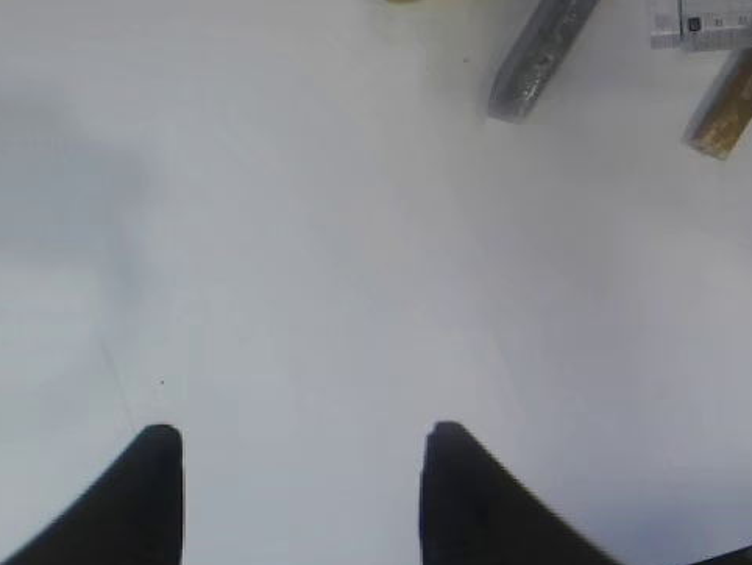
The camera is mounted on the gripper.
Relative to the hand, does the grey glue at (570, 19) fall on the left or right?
right
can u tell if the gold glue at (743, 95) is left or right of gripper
right
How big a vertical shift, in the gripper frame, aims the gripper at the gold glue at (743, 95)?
2.8 cm up
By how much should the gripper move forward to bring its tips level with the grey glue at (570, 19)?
approximately 21.5 cm
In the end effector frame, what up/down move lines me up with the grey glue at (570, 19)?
5.7 cm up
